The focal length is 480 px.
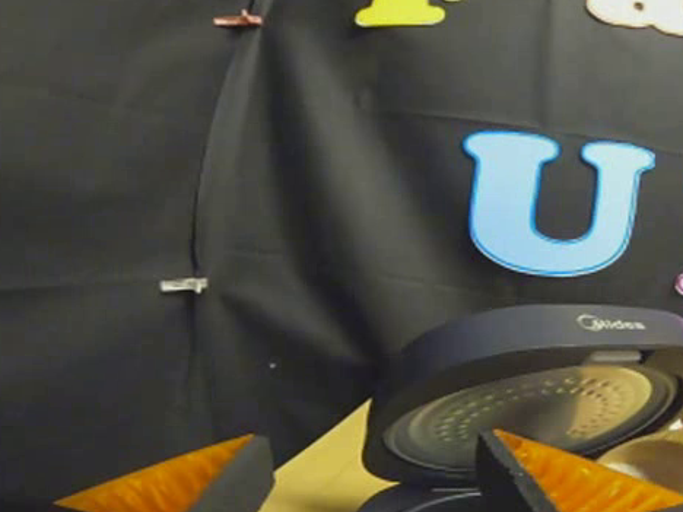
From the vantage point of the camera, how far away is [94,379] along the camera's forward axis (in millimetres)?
813

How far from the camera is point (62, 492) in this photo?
0.74 metres

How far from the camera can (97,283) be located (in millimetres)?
795

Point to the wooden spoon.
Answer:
(660, 455)

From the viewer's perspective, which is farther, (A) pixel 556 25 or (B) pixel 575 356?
(A) pixel 556 25

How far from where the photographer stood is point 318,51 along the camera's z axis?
0.87 meters

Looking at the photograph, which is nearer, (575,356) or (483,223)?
(575,356)

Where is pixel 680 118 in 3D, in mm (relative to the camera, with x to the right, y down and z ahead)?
(587, -275, 620)

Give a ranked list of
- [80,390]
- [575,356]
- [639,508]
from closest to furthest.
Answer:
[639,508] < [575,356] < [80,390]

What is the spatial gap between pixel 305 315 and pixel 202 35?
0.70 meters

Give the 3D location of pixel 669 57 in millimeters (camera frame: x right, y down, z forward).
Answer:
(578, -409, 608)

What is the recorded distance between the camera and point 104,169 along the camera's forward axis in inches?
29.82

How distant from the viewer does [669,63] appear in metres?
0.61

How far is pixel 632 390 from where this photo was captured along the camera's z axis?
0.27 m

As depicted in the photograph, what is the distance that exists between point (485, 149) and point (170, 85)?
2.034 ft

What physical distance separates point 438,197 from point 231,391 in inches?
27.66

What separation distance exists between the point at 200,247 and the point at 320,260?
10.79 inches

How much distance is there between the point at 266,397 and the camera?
3.380 ft
